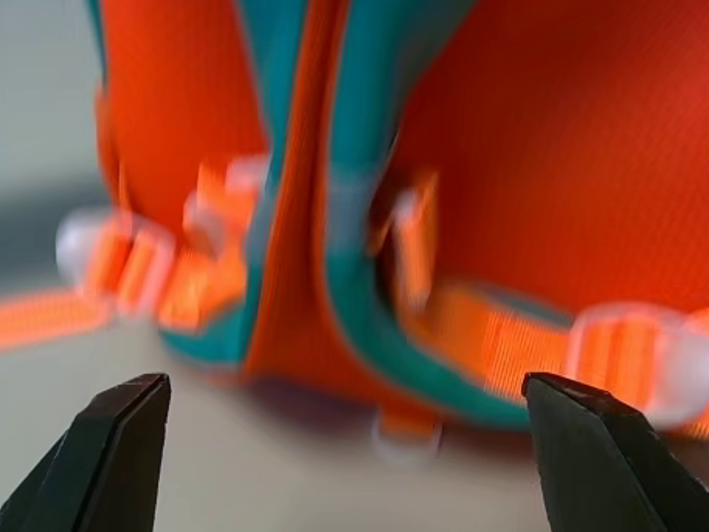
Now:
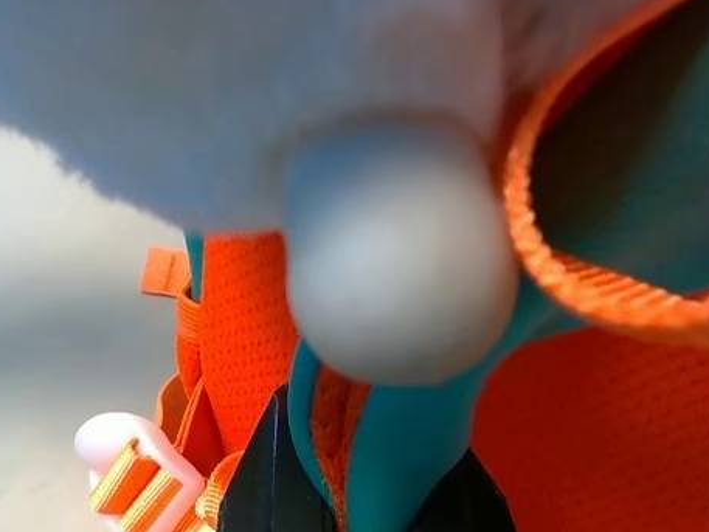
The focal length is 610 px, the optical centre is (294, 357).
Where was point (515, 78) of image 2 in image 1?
out of view
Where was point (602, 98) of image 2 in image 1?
out of view
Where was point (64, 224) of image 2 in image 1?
out of view
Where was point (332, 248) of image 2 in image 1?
out of view
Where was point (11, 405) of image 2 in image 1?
out of view
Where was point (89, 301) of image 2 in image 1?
out of view
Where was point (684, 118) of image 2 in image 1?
out of view
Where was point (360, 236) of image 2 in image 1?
out of view
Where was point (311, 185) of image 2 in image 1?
out of view
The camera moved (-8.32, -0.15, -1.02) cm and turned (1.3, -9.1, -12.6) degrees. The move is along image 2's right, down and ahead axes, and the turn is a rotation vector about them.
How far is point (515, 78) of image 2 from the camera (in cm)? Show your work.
In image 1: out of view, so can't triangulate
Depth: about 5.5 cm
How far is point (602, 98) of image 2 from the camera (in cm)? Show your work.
In image 1: out of view, so can't triangulate
Depth: about 5.7 cm
